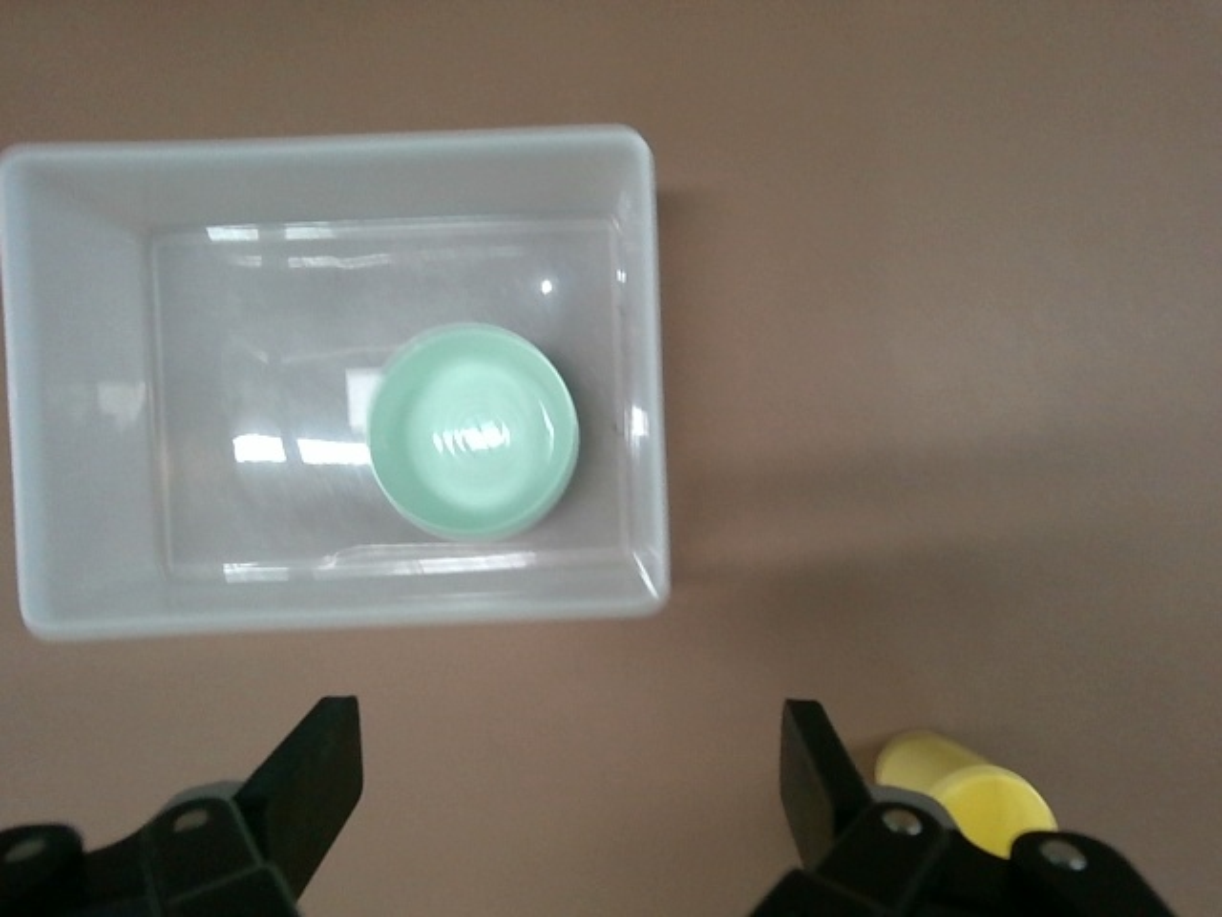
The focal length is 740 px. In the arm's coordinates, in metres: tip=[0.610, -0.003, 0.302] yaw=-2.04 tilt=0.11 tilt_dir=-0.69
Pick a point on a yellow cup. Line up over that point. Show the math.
Yellow cup: pixel (995, 807)
Spot straight below the gripper: (588, 600)
Error right in the picture: about 0.218 m
Error up in the picture: about -0.122 m
Picture right, in the arm's axes = (cos(yaw), sin(yaw)) = (cos(-2.04), sin(-2.04)) = (-0.452, -0.892)
Picture up, in the arm's axes = (-sin(yaw), cos(yaw)) = (0.892, -0.452)
Move = error right * picture right + error up * picture up = 0.218 * (-0.452, -0.892) + (-0.122) * (0.892, -0.452) = (-0.207, -0.139) m
New position = tip + move = (0.610, -0.003) + (-0.207, -0.139) = (0.403, -0.142) m
Length of the move = sqrt((-0.207)^2 + (-0.139)^2) = 0.249 m
Lined up already (within 0.02 m)? 0.249 >= 0.02, so no
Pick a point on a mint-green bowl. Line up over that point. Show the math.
Mint-green bowl: pixel (472, 415)
Spot straight below the gripper: (588, 600)
Error right in the picture: about -0.071 m
Error up in the picture: about 0.103 m
Picture right, in the arm's axes = (cos(yaw), sin(yaw)) = (cos(-2.04), sin(-2.04)) = (-0.452, -0.892)
Picture up, in the arm's axes = (-sin(yaw), cos(yaw)) = (0.892, -0.452)
Move = error right * picture right + error up * picture up = -0.071 * (-0.452, -0.892) + 0.103 * (0.892, -0.452) = (0.124, 0.017) m
New position = tip + move = (0.610, -0.003) + (0.124, 0.017) = (0.734, 0.014) m
Length of the move = sqrt(0.124^2 + 0.017^2) = 0.125 m
Lined up already (within 0.02 m)? 0.125 >= 0.02, so no
